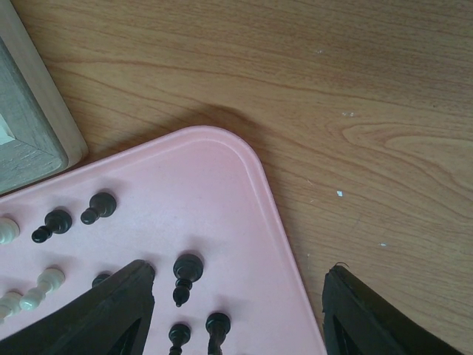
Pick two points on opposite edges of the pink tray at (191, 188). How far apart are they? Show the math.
Real span: about 17.9 cm
Edge pixels: (14, 240), (287, 240)
Apparent span = 287 - 14 = 273 px
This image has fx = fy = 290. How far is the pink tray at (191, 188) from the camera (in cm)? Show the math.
Depth = focal length * real span / apparent span = 290 * 17.9 / 273 = 19.0 cm
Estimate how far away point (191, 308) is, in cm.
20.4
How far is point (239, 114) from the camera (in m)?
0.165
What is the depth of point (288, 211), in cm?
18.3
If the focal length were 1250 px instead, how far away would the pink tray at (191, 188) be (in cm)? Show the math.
Depth = focal length * real span / apparent span = 1250 * 17.9 / 273 = 82.0 cm
